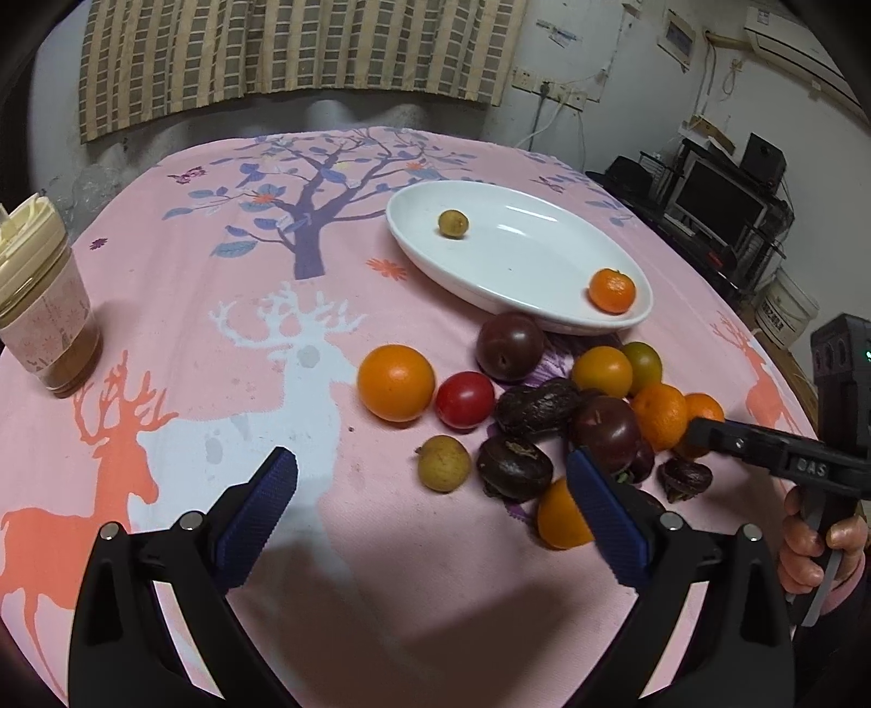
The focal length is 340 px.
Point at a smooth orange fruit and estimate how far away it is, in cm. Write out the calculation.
Location: (394, 377)
Opposite edges: (360, 365), (430, 400)
Apparent size = sqrt((430 - 360)**2 + (400 - 365)**2) = 78 px
Actual size ~ 3.7 cm
Depth = focal length * actual size / apparent size = 340 * 3.7 / 78 = 16.1 cm
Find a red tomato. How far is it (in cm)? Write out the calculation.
Location: (464, 399)
Opposite edges: (435, 400), (495, 400)
Apparent size = 495 - 435 = 60 px
Actual size ~ 3.0 cm
Depth = focal length * actual size / apparent size = 340 * 3.0 / 60 = 17.0 cm
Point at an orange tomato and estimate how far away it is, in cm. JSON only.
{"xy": [612, 288], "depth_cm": 24.3}
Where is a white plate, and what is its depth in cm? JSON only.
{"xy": [527, 254], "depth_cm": 30.8}
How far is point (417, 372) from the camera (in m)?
0.157
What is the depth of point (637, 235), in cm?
43.0
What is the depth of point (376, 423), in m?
0.167
